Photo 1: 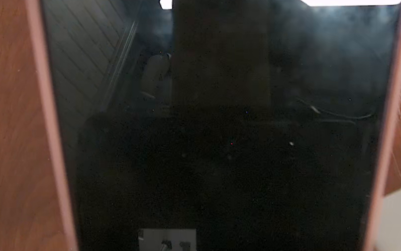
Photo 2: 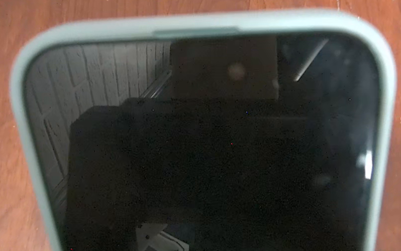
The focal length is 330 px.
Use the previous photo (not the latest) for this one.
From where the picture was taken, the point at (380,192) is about 8.3 centimetres away.
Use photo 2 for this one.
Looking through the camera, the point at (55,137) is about 7.4 centimetres away.
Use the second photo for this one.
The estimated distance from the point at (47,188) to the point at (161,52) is 3.9 centimetres.
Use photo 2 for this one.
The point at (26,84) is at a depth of 7.1 centimetres.
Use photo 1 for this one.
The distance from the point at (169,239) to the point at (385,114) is 6.3 centimetres.
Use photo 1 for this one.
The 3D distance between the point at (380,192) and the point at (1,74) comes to 28.8 centimetres.
